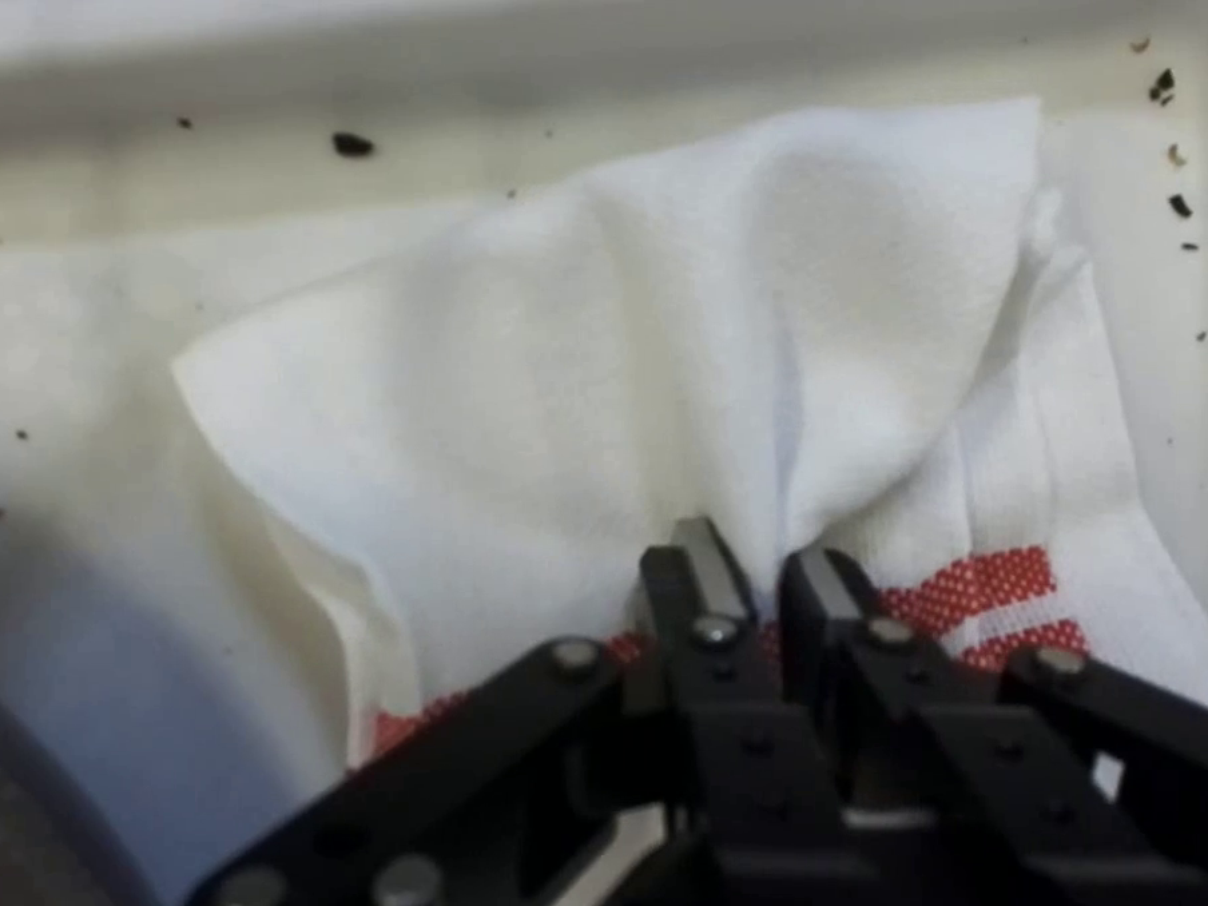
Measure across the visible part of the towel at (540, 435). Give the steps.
Real size: about 15.2 cm
Endpoints: (213, 449), (1120, 413)
Apparent size = sqrt((1120 - 213)^2 + (449 - 413)^2) = 908 px
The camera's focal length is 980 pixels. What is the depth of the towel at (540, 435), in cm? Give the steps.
Depth = focal length * real size / apparent size = 980 * 15.2 / 908 = 16.4 cm
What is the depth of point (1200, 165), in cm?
16.0
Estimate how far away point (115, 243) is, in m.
0.174
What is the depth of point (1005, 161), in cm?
15.0
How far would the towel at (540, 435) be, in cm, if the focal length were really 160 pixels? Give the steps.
Depth = focal length * real size / apparent size = 160 * 15.2 / 908 = 2.7 cm
